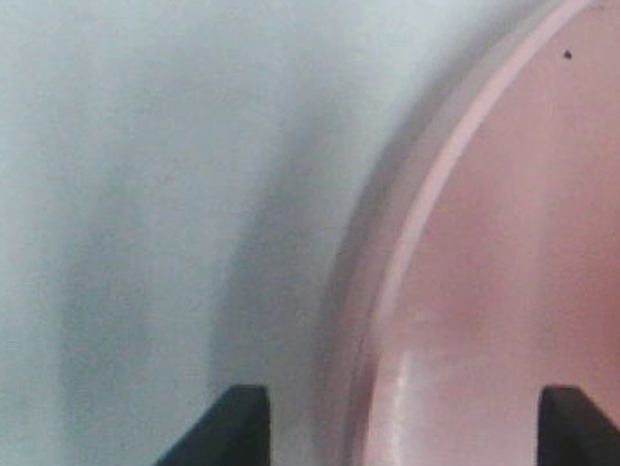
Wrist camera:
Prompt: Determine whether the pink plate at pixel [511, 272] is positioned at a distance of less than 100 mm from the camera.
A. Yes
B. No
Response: B

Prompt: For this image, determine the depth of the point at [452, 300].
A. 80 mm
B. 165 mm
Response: B

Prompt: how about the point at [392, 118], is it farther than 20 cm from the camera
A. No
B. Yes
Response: A

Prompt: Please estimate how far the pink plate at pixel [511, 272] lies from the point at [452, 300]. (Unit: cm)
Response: 1.5 cm

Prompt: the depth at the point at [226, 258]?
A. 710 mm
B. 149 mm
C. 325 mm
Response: B

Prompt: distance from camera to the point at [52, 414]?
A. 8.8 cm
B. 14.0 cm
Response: B

